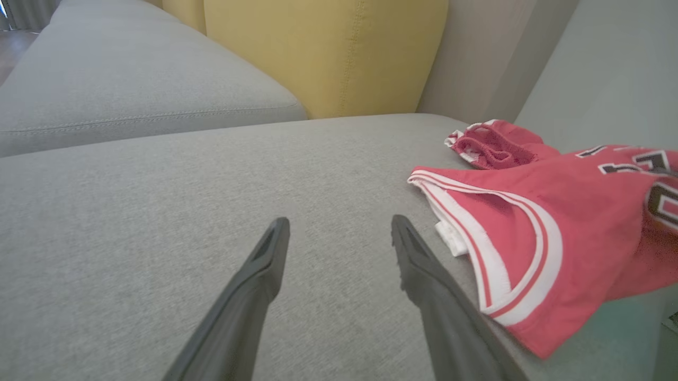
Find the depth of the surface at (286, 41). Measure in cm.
approx. 67.2 cm

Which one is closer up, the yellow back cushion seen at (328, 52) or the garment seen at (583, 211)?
the garment

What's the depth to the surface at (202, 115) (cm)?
approx. 47.1 cm

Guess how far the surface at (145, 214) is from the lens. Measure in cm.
approx. 18.8 cm

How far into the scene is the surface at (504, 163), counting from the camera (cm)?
approx. 30.5 cm

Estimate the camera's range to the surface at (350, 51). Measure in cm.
approx. 53.5 cm

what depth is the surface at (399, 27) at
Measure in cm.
approx. 53.6 cm

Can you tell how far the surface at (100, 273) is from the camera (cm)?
approx. 14.7 cm

